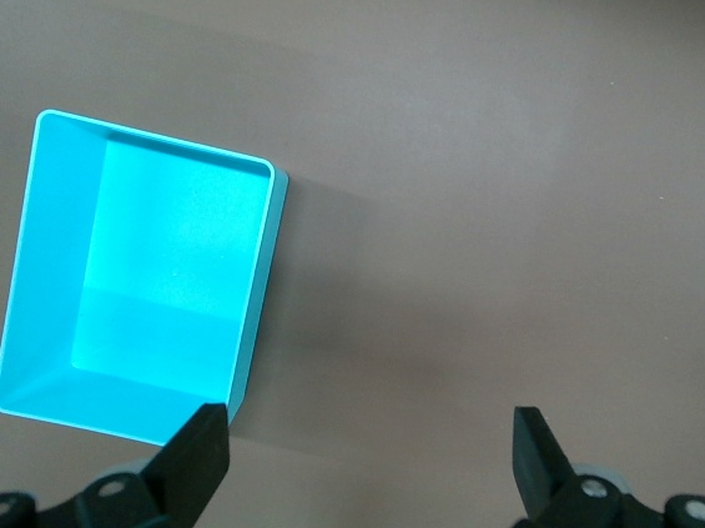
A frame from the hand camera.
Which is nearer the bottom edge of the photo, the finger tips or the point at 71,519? the point at 71,519
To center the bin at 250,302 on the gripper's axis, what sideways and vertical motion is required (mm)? 156 mm to the left and 44 mm down
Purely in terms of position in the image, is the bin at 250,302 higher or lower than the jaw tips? higher
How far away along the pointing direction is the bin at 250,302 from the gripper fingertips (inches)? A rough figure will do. 14 in
